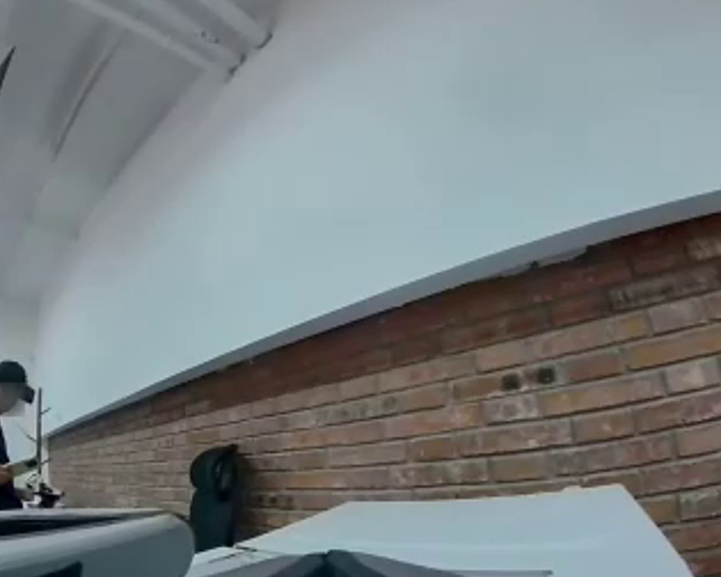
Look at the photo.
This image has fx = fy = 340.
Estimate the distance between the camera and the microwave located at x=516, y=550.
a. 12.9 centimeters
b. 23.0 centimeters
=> b
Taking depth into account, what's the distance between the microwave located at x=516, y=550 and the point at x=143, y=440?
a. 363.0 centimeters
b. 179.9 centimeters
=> b
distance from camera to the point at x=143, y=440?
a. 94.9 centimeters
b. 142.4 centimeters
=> b
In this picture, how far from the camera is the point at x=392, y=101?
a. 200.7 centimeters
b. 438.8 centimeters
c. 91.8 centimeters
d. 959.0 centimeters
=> c
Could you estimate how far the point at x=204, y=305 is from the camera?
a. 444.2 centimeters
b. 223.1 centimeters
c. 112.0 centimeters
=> c
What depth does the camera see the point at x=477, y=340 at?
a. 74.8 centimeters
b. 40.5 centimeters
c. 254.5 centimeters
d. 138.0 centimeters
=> a
